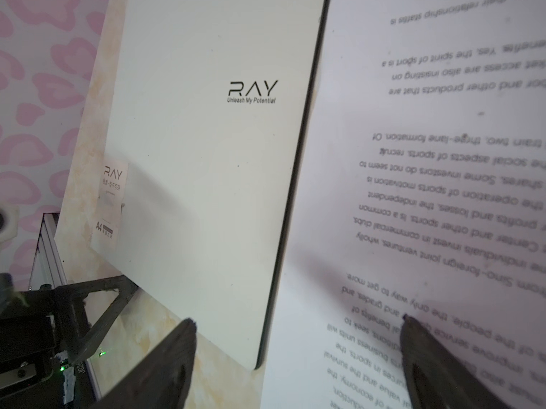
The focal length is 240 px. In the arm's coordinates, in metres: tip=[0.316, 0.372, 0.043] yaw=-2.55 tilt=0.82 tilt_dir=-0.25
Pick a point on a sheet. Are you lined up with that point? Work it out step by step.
Sheet: at (467, 216)
Where the gripper would land if it went straight down: (328, 310)
Gap right in the picture: about 0.058 m
Gap up in the picture: about 0.042 m
Picture right, in the arm's axes = (cos(yaw), sin(yaw)) = (cos(-2.55), sin(-2.55)) = (-0.830, -0.558)
Picture up, in the arm's axes = (-sin(yaw), cos(yaw)) = (0.558, -0.830)
Move = gap right * picture right + gap up * picture up = 0.058 * (-0.830, -0.558) + 0.042 * (0.558, -0.830) = (-0.025, -0.067) m
Goal = tip + move = (0.316, 0.372) + (-0.025, -0.067) = (0.291, 0.305) m
Length of the move = sqrt((-0.025)^2 + (-0.067)^2) = 0.072 m
Lined up (within 0.02 m)? 0.072 >= 0.02, so no
